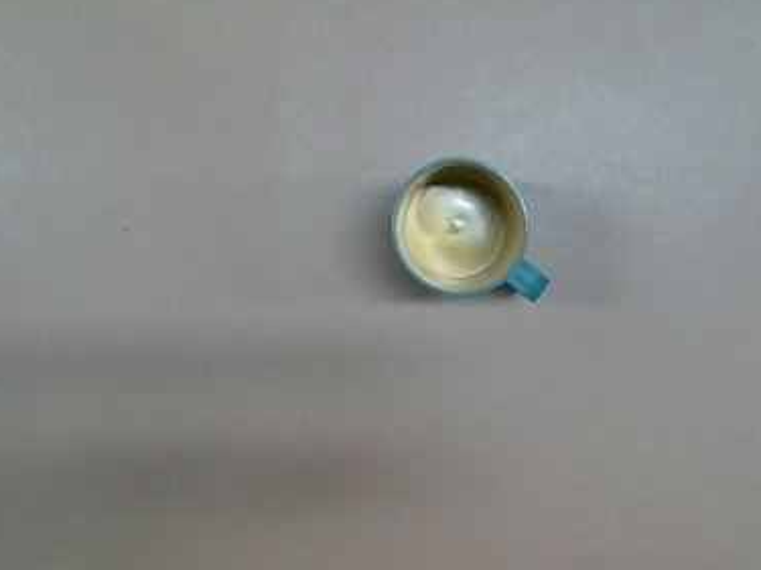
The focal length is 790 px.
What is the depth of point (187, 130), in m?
0.551
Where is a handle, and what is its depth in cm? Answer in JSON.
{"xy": [526, 278], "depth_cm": 54.0}
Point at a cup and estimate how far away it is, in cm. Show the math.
Pixel: (457, 214)
Opposite edges: (467, 296), (474, 160)
Size in the image = √((474 − 467)² + (296 − 160)²) = 136 px
True size ≈ 9.1 cm
Distance = focal length × true size / size in the image = 790 × 9.1 / 136 = 52.9 cm
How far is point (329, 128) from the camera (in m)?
0.552
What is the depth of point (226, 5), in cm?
53.9
